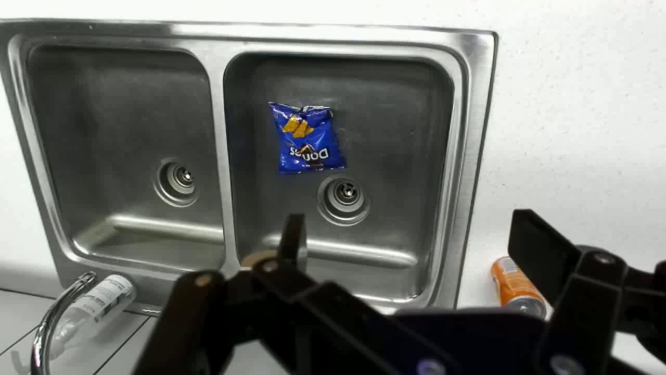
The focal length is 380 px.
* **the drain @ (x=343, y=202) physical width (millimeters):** 108
